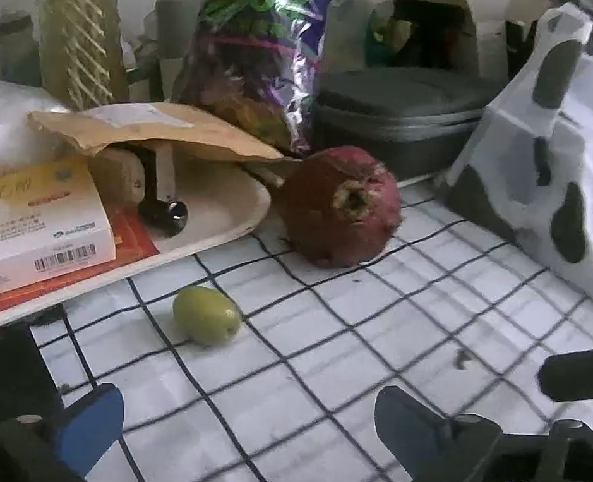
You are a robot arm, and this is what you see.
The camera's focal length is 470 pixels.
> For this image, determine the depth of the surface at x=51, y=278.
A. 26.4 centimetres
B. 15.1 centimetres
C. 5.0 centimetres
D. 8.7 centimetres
A. 26.4 centimetres
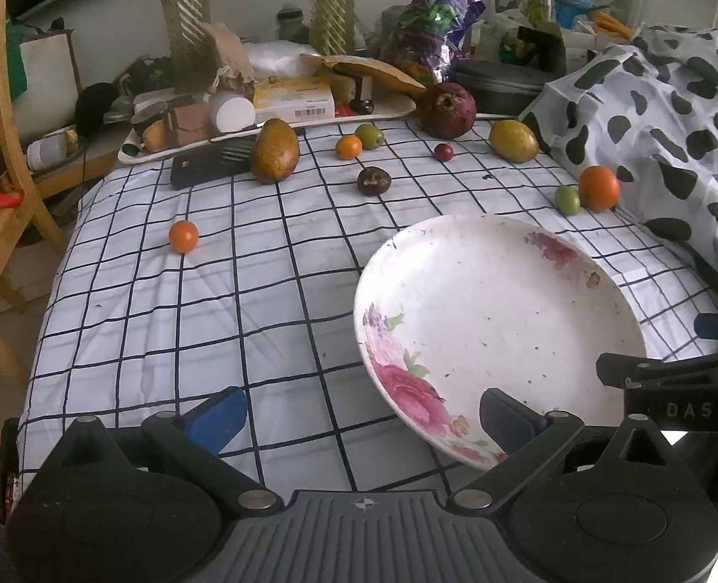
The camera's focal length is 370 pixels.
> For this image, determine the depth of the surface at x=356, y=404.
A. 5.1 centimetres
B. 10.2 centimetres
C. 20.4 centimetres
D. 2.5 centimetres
C. 20.4 centimetres
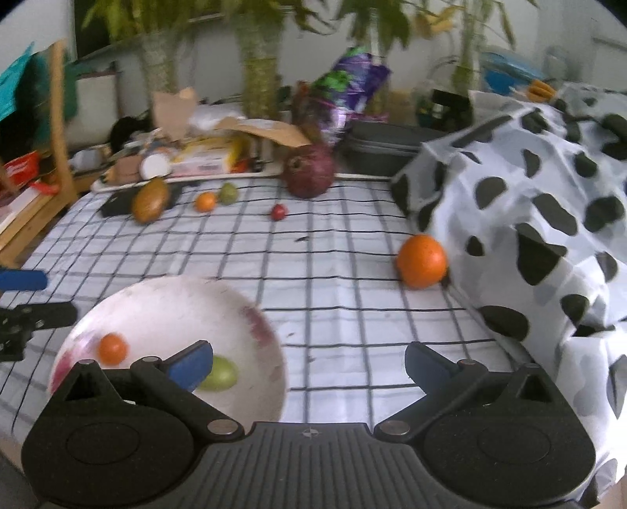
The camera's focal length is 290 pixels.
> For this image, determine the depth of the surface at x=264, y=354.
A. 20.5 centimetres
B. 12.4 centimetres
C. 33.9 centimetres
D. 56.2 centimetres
A. 20.5 centimetres
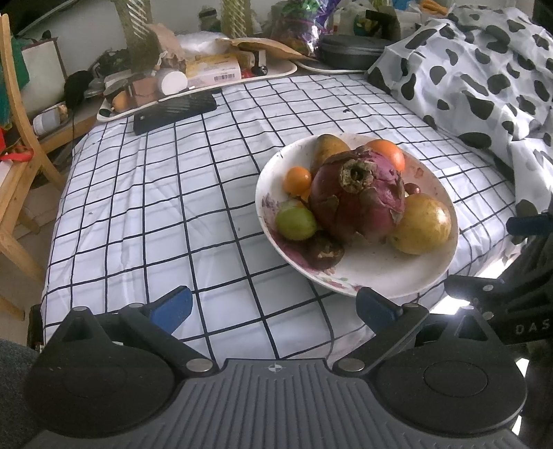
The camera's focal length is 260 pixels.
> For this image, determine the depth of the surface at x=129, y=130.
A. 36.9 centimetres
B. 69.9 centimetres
A. 36.9 centimetres
